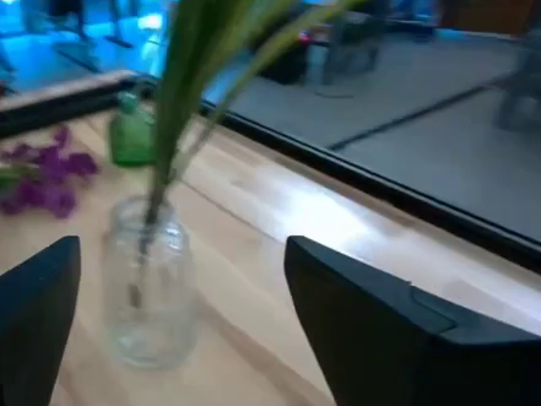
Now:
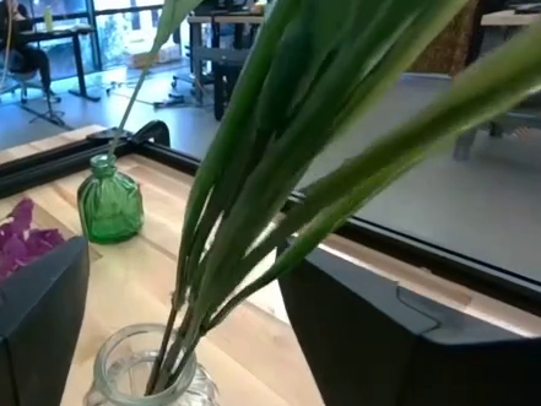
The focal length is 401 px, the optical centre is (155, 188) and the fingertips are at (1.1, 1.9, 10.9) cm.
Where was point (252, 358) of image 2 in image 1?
[233, 254]
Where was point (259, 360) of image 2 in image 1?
[238, 255]
